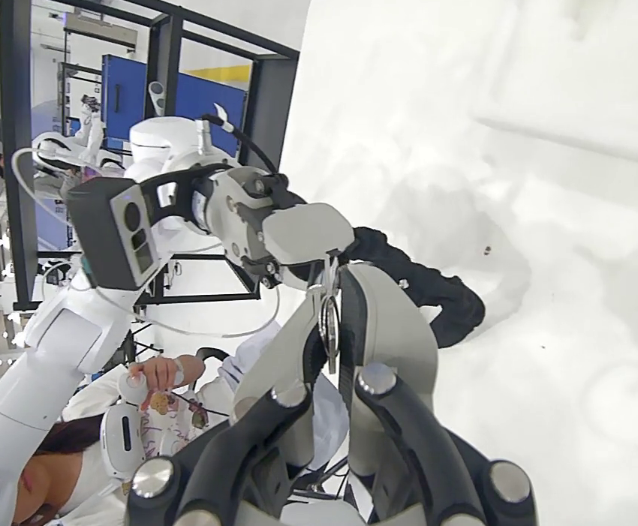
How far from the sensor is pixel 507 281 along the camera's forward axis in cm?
33.7

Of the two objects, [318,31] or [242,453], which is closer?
[242,453]

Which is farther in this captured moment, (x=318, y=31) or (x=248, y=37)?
(x=248, y=37)

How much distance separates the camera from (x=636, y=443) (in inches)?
9.50

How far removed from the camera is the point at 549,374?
30.1cm

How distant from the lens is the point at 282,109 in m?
1.163

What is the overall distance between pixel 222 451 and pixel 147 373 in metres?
0.942

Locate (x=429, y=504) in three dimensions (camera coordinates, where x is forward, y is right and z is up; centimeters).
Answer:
(5.7, 1.9, -4.2)

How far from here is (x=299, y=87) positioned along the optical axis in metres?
0.666

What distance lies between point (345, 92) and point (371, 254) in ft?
1.276

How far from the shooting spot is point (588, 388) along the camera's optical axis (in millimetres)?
274

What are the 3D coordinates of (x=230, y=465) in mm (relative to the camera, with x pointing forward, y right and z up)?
(66, -17, -38)

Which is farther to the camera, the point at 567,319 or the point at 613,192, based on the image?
the point at 567,319

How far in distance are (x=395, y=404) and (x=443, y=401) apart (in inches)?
14.63

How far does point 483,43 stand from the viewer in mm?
364

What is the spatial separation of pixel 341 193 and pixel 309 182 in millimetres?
98

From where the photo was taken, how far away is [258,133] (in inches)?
52.07

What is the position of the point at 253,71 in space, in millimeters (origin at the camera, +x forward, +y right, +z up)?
(1349, -241, 686)

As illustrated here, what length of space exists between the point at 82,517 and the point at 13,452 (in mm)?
344

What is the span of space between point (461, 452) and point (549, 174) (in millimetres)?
318

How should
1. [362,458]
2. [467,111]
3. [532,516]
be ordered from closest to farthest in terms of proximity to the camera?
1. [532,516]
2. [362,458]
3. [467,111]

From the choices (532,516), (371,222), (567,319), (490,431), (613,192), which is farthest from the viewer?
(371,222)

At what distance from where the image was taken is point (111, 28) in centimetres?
520.8
